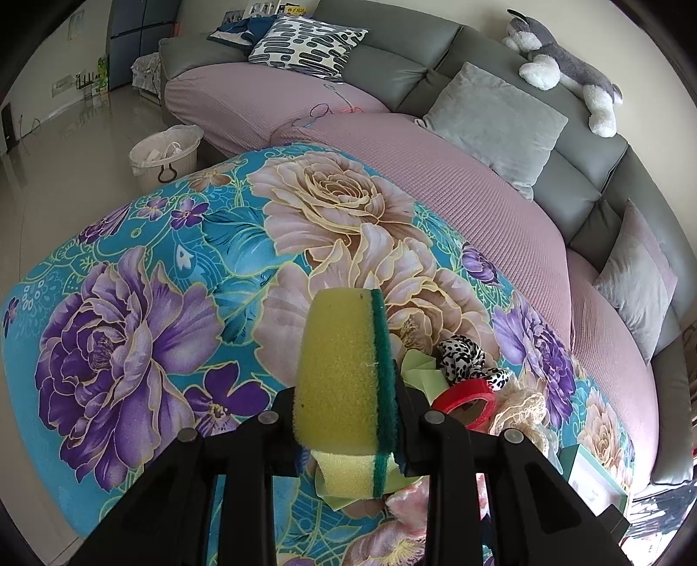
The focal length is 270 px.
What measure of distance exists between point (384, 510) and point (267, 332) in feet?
0.570

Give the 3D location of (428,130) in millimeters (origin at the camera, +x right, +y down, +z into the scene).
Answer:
(226, -470, 613)

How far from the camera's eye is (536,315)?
13.27 inches

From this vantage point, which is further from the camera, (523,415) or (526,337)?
(526,337)

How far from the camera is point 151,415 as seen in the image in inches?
5.72

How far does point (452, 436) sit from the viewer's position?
0.226 ft

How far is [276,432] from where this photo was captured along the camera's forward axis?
76 mm

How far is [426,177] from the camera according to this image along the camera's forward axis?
1.447 ft

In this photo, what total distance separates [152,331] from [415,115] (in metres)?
0.987

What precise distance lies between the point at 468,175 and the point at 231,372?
584mm

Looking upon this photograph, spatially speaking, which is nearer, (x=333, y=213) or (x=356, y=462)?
(x=356, y=462)

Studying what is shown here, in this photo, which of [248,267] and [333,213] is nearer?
[248,267]

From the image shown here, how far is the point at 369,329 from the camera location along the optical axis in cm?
9.1

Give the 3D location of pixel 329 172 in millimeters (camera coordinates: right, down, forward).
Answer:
(-26, -179, 345)

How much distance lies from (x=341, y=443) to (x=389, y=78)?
3.614 feet

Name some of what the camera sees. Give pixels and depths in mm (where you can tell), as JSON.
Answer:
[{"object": "pink-covered grey sofa", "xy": [479, 209], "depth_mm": 439}, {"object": "plush dog", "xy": [566, 65]}, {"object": "white basket", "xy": [166, 153], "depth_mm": 588}]

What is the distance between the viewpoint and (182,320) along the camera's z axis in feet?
0.629

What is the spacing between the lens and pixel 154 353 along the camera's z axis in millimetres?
170
